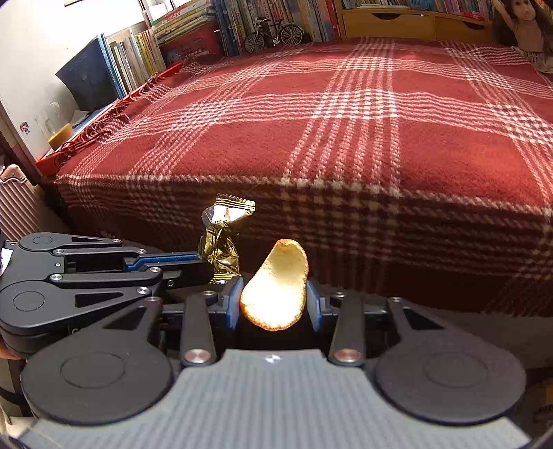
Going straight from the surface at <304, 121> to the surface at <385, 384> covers 0.24 metres.
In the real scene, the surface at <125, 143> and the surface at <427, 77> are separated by 0.46 metres, point to point.
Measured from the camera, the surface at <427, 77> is 0.26 metres away.
